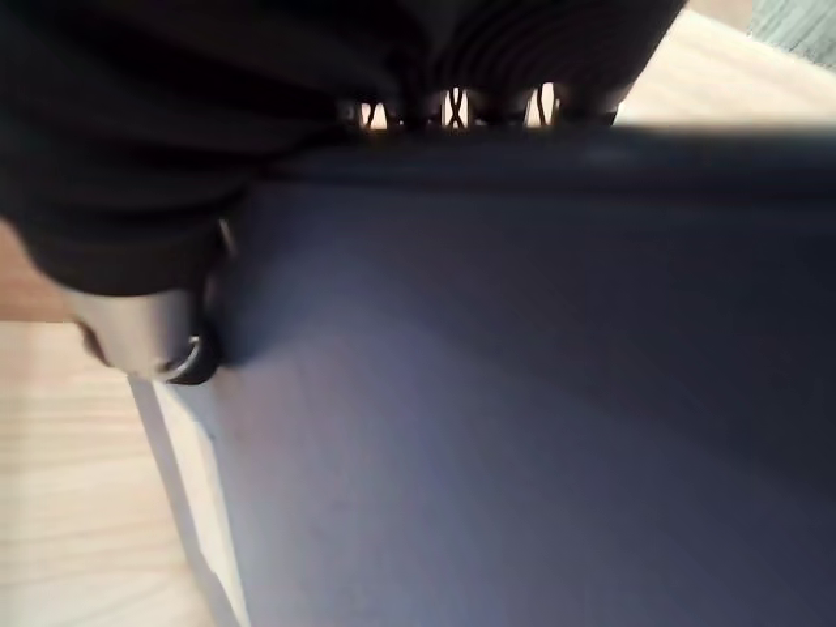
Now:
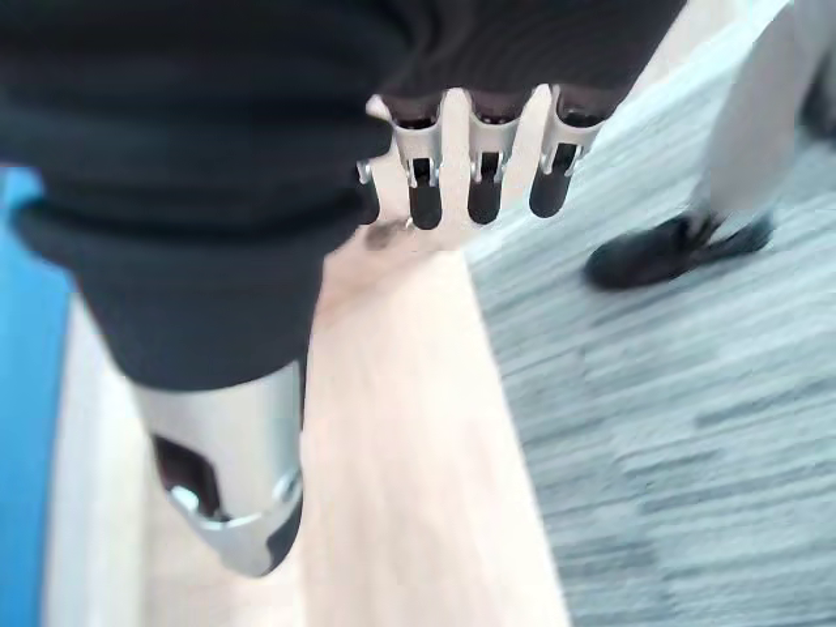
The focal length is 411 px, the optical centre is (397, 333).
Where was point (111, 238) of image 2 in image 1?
on the gripper
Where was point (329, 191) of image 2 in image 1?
on the gripper
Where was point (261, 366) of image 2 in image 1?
on the gripper
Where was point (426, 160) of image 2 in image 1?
moved
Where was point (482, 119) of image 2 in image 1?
moved
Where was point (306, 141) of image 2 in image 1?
on the gripper
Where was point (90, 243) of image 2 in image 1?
on the gripper
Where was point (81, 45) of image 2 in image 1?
on the gripper
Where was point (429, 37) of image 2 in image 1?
on the gripper
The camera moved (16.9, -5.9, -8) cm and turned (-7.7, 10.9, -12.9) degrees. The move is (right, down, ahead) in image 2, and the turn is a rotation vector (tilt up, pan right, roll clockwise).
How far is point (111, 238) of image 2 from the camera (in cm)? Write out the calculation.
Same point in image 1: it moves with the camera, so can't triangulate
Depth ≈ 6.2 cm
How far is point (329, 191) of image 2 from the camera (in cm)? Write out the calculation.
Same point in image 1: it moves with the camera, so can't triangulate
Depth ≈ 7.1 cm
